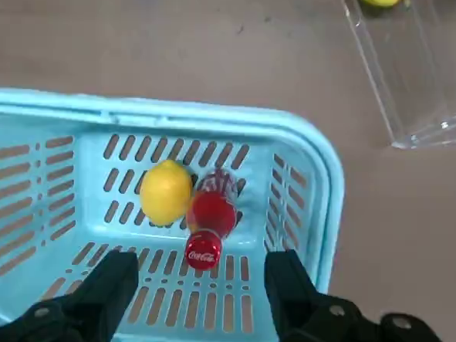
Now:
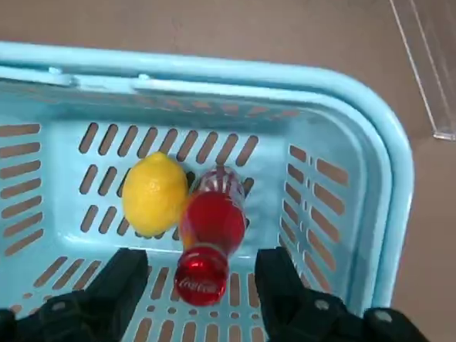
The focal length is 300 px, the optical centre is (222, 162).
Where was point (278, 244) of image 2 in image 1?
[265, 233]
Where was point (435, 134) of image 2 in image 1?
[393, 144]
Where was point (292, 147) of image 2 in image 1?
[275, 155]
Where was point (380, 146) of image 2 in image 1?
[321, 164]
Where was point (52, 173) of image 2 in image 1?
[81, 175]
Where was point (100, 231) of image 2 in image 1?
[120, 221]
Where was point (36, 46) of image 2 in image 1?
[93, 98]
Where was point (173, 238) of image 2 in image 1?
[180, 227]
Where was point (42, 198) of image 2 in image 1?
[75, 195]
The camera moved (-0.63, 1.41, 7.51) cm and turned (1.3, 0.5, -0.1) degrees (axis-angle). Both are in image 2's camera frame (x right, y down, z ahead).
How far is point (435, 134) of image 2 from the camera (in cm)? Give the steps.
Same point in image 1: (393, 144)
Lens distortion: small
With the camera's turn undone = (393, 144) rotated by (-1.3, -0.5, 0.1) degrees = (389, 151)
Disparity in x = 389 - 435 = -46 px
Pixels from centre = 389 - 222 = 167 px
Depth = (focal length * move right - pixels from centre * move ahead) / disparity = (300 * (-0.63) - 167 * 7.51) / (-46) = (-189 - 1254.17) / (-46) = -1443.17 / (-46) = 31.4 cm
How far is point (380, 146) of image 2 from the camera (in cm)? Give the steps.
Same point in image 1: (321, 164)
Lens distortion: small
With the camera's turn undone = (321, 164) rotated by (-1.3, -0.5, 0.1) degrees = (318, 171)
Disparity in x = 318 - 380 = -62 px
Pixels from centre = 318 - 222 = 96 px
Depth = (focal length * move right - pixels from centre * move ahead) / disparity = (300 * (-0.63) - 96 * 7.51) / (-62) = (-189 - 720.96) / (-62) = -909.96 / (-62) = 14.7 cm
